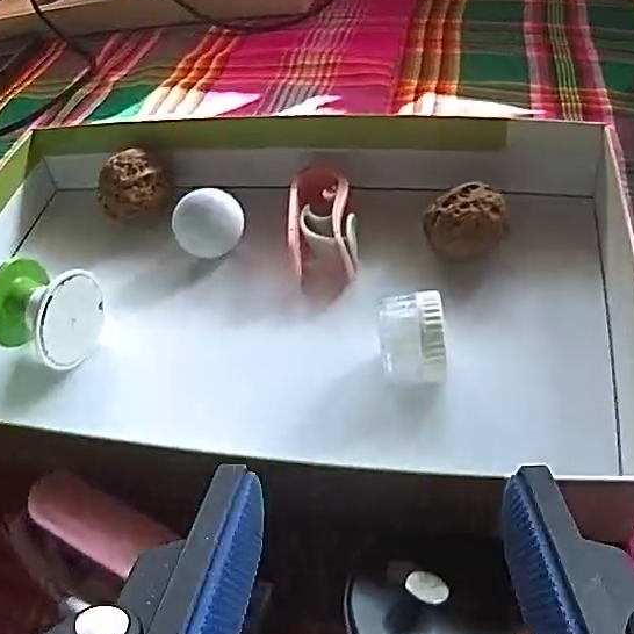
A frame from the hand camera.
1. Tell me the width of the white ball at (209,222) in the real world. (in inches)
1.0 inches
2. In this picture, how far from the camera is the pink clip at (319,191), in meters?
0.262 meters
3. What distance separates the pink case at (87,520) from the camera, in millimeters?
168 millimeters
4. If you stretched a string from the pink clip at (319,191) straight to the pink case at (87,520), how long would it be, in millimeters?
146 millimeters
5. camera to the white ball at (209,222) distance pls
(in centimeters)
25.1 centimeters
